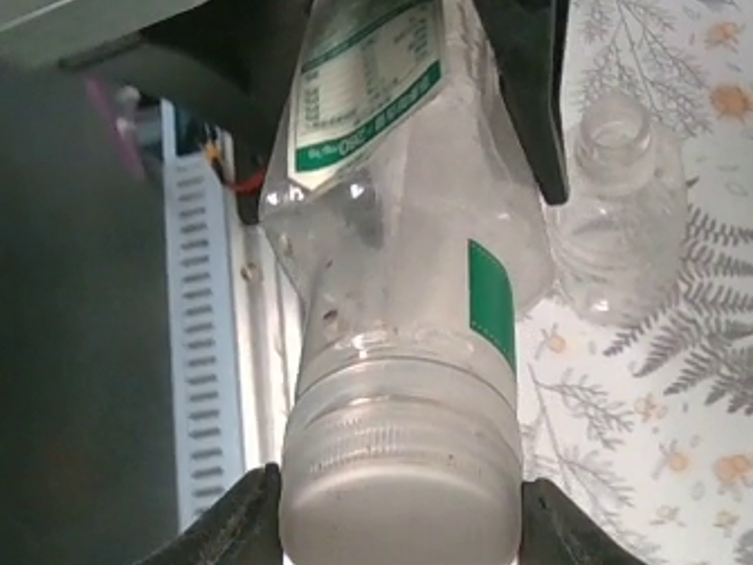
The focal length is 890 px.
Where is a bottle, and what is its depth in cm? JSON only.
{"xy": [401, 219], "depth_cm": 17.5}
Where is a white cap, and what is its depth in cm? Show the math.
Position in the image: (401, 449)
Endpoints: (284, 481), (520, 481)
Size in the image = 520 - 284 = 236 px
True size ≈ 3.7 cm
Depth = focal length · true size / size in the image = 890 · 3.7 / 236 = 14.0 cm
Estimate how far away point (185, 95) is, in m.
0.203
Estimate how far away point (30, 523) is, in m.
0.516
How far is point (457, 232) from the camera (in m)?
0.175
